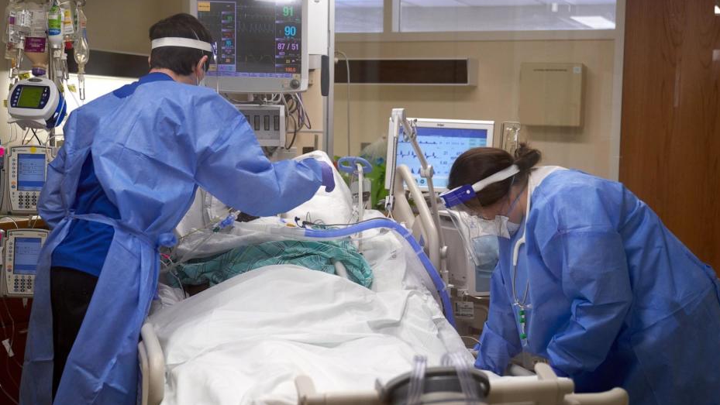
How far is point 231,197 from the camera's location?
240cm

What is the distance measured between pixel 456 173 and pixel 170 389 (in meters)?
0.92

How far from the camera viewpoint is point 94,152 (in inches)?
89.6

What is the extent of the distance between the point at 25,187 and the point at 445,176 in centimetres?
196

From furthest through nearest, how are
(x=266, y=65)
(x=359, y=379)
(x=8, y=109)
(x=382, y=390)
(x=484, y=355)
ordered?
1. (x=266, y=65)
2. (x=8, y=109)
3. (x=484, y=355)
4. (x=359, y=379)
5. (x=382, y=390)

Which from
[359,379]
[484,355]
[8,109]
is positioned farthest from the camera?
[8,109]

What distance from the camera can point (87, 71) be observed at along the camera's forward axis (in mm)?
4646

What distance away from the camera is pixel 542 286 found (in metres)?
1.99

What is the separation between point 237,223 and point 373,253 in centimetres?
51

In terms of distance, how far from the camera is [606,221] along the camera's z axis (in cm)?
183

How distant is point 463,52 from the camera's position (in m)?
5.04

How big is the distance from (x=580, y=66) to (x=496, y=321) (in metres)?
2.78

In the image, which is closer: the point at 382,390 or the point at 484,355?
the point at 382,390

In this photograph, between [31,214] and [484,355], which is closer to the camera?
[484,355]

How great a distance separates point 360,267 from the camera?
264 centimetres

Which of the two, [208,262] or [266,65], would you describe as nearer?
[208,262]

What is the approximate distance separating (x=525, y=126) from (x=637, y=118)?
0.74 meters

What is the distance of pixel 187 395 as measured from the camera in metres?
1.79

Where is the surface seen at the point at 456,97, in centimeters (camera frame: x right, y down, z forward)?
(63, -68, 511)

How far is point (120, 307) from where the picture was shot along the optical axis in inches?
87.6

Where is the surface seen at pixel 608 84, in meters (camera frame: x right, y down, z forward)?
(1.44, -0.68, 4.53)

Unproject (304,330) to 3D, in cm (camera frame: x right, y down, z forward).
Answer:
(-15, 34, 207)

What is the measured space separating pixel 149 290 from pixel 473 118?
10.5 ft
